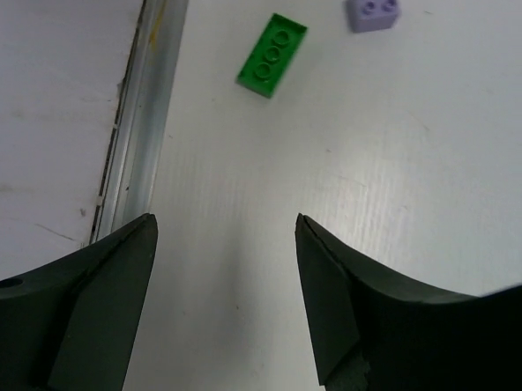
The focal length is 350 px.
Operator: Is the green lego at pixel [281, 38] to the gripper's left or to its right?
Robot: right
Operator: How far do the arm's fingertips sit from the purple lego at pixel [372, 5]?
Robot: 0.223 m
